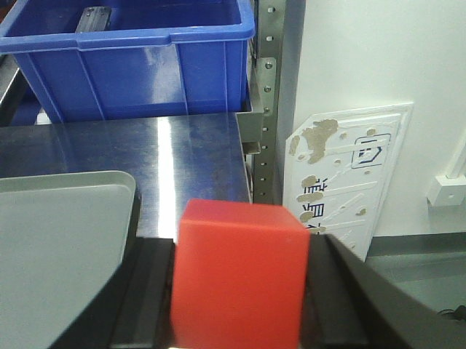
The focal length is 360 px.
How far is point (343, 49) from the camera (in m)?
0.766
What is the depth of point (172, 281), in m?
0.094
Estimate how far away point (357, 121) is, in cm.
88.1
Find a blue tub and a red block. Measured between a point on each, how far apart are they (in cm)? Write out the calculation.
Blue tub: pixel (170, 57), depth ≈ 50.8 cm
Red block: pixel (242, 254), depth ≈ 8.8 cm
Gap across the image ≈ 19.3 cm
Depth gap = 50.8 - 8.8 = 42.0 cm
Straight-line distance = √(gap across the image² + depth gap²) = √(19.3² + 42.0²) = 46.2 cm
